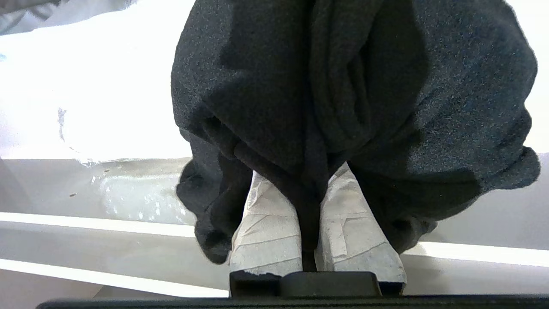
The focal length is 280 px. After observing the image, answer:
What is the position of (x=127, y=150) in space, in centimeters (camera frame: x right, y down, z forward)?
(-21.2, -0.7, 39.7)

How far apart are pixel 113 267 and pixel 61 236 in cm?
10.5

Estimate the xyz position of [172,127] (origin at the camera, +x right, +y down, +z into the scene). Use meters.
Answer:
(-0.130, -0.036, 0.353)

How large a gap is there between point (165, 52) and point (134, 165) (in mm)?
183

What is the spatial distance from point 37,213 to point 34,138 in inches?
8.72

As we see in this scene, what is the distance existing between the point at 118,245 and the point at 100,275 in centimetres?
3.3

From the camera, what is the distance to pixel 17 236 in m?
0.327

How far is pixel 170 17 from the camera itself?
0.292 meters

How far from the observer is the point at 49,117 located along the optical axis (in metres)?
0.473

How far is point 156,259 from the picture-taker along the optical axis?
263 millimetres

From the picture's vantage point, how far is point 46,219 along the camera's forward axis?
1.148 feet

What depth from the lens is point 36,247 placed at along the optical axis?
1.004 feet

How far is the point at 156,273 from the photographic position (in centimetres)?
25.0

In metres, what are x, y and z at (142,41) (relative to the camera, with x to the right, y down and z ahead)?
(-0.149, -0.128, 0.310)

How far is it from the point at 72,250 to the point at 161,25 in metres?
0.259

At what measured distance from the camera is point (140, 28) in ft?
0.993

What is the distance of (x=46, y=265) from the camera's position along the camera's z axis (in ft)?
0.920
